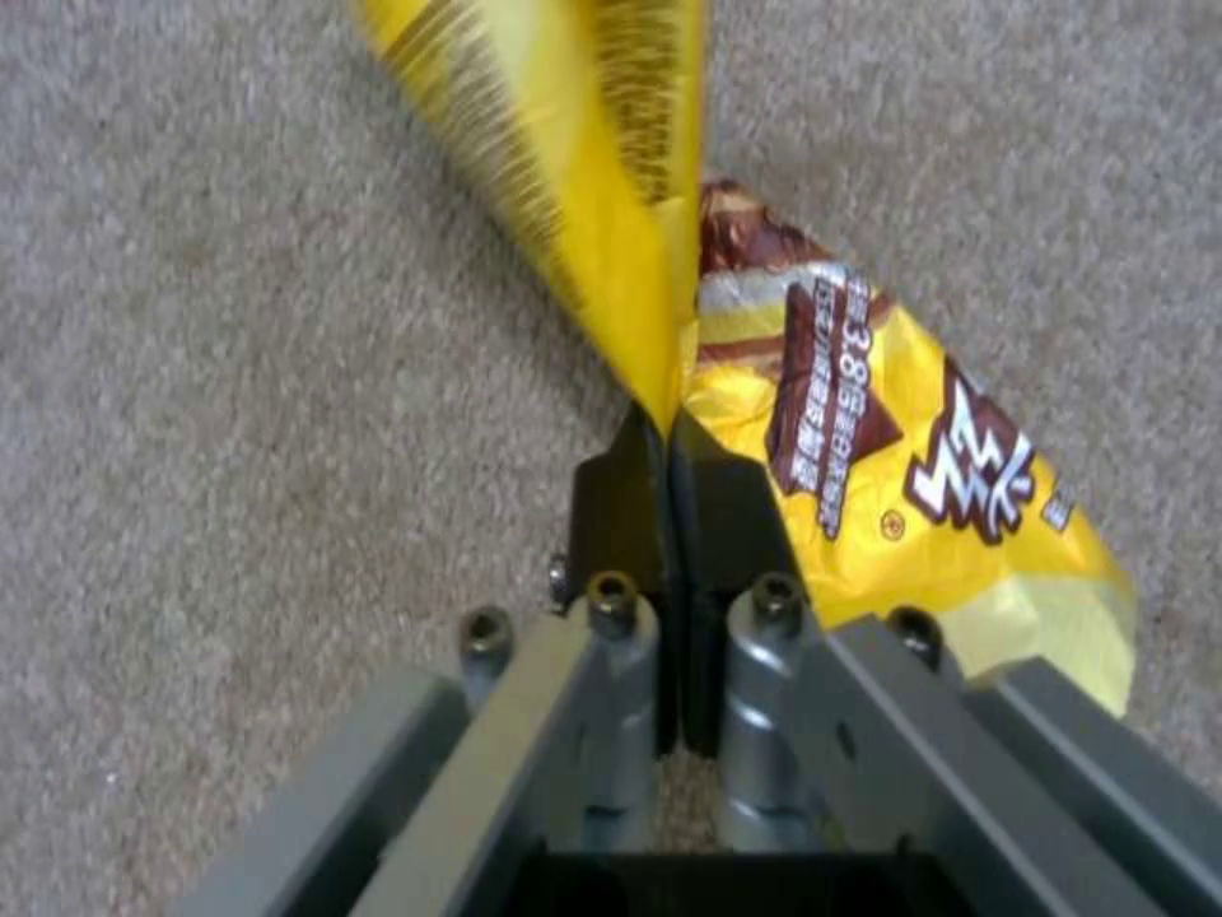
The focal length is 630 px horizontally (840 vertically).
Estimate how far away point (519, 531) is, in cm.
13.3
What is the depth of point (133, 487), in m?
0.133
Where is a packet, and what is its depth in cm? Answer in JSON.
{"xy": [834, 409], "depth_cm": 12.8}
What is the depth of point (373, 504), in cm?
13.4
